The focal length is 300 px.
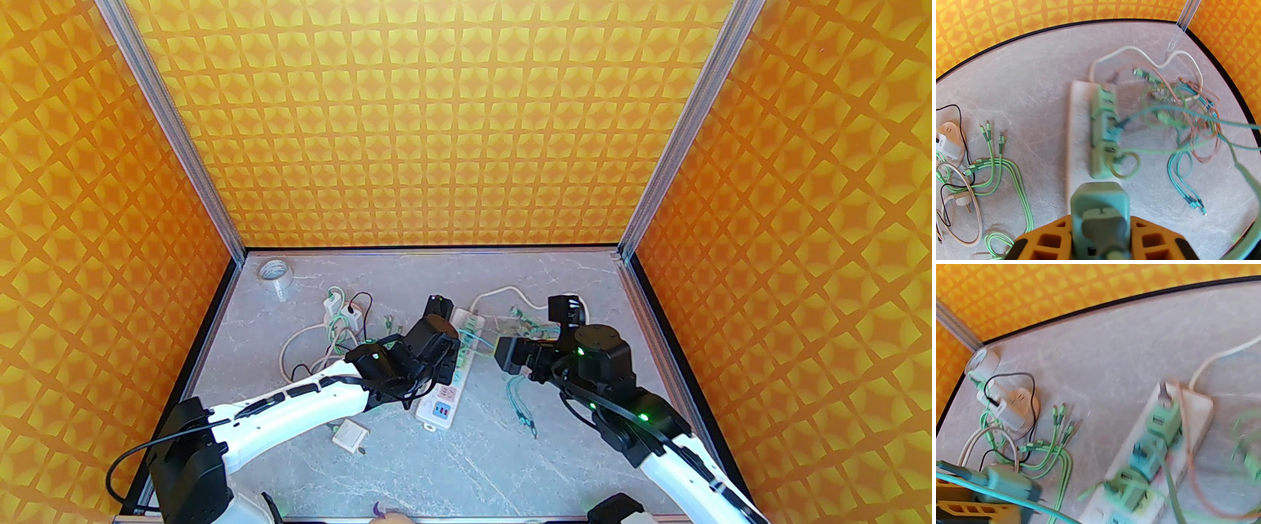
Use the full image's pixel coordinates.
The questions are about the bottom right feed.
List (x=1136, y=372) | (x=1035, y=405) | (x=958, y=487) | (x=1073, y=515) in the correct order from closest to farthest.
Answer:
(x=958, y=487), (x=1073, y=515), (x=1136, y=372), (x=1035, y=405)

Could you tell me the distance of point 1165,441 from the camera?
34.9 centimetres

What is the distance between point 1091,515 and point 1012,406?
24.4 cm

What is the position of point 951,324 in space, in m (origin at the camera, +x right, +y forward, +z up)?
(-0.425, 0.769, 0.209)

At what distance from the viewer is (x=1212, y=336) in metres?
0.44

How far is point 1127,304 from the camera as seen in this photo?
0.60 meters

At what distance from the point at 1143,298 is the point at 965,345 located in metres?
0.55

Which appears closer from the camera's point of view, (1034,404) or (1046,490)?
(1046,490)

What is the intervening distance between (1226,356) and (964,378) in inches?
28.18

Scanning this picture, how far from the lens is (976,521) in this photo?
0.17m

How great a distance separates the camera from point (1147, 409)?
15.57 inches

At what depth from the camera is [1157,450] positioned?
0.34 meters

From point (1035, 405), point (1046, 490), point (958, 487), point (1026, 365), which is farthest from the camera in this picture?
point (1026, 365)

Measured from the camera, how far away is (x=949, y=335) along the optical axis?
78.5cm

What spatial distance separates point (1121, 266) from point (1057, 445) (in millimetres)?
361

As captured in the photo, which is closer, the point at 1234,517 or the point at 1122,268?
the point at 1234,517

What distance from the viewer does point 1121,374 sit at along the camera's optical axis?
0.49 meters

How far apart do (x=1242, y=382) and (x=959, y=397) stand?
2.261ft

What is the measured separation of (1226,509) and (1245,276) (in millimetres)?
418

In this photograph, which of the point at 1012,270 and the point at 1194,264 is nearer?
the point at 1194,264

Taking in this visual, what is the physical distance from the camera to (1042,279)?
2.051 feet

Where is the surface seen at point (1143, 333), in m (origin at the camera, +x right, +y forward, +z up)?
(0.081, 0.522, 0.108)

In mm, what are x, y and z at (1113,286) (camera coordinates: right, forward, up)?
(32, 594, 225)
